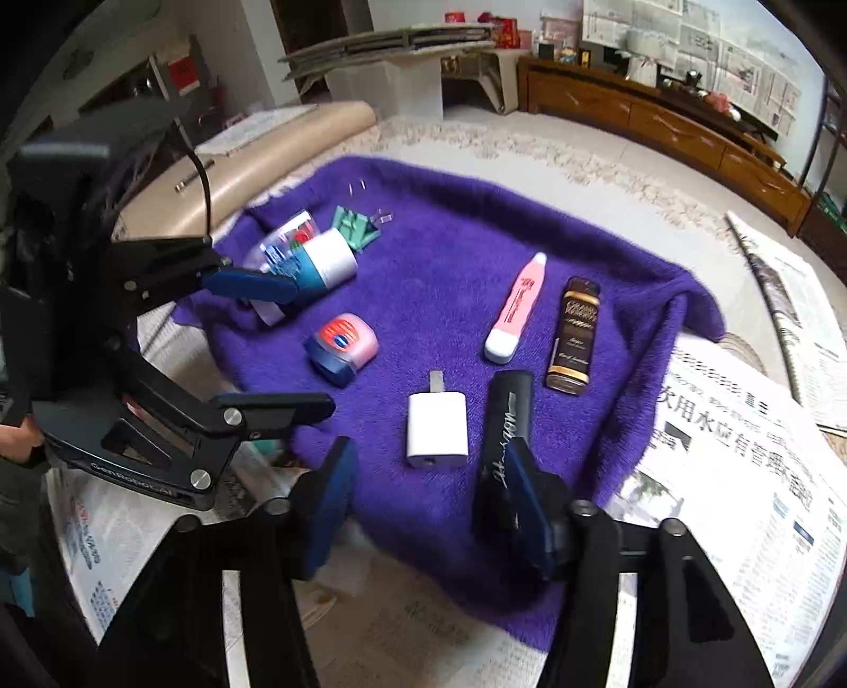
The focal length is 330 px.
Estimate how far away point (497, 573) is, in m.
0.118
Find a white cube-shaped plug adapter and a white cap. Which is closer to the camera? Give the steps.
White cube-shaped plug adapter: pixel (437, 430), depth ≈ 13.2 cm
White cap: pixel (503, 345), depth ≈ 16.6 cm
Comparison: 13.2 < 16.6
Closer: white cube-shaped plug adapter
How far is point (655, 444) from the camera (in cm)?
14.2
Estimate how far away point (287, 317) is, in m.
0.211
